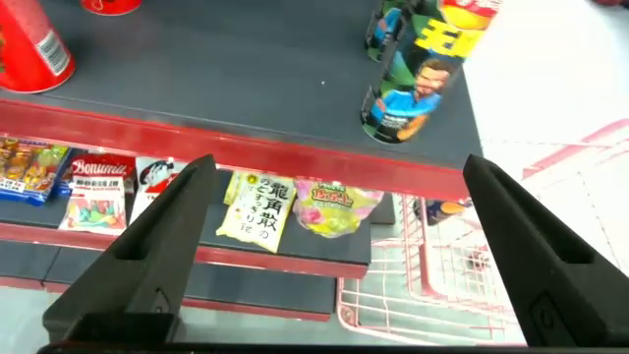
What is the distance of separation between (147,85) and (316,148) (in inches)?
7.36

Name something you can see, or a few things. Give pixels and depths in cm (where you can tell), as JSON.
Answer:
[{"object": "black-and-green can", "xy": [408, 84], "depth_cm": 26.4}, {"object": "pink wire cart", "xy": [472, 285]}]

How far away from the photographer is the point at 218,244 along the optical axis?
0.69 m

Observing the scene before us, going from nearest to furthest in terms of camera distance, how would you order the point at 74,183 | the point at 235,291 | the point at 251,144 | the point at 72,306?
1. the point at 72,306
2. the point at 251,144
3. the point at 74,183
4. the point at 235,291

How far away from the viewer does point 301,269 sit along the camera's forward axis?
2.385ft

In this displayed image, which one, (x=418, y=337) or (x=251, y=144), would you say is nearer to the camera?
(x=251, y=144)

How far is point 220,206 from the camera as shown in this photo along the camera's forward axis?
0.72m

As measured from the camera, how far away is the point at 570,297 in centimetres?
7.2

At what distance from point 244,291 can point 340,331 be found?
14.14 inches

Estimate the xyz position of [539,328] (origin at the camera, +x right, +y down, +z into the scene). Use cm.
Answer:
(5.8, 3.8, 8.3)

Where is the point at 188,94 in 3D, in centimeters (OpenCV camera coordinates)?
(-12.7, -8.8, 33.6)

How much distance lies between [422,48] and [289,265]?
1.883 feet

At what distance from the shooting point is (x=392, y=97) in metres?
0.28

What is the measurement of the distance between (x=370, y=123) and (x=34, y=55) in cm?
30.6

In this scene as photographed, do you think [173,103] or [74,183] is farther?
[74,183]

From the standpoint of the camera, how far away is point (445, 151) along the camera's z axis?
1.122ft

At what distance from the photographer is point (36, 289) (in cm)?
100.8

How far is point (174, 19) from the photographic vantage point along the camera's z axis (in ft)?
1.30
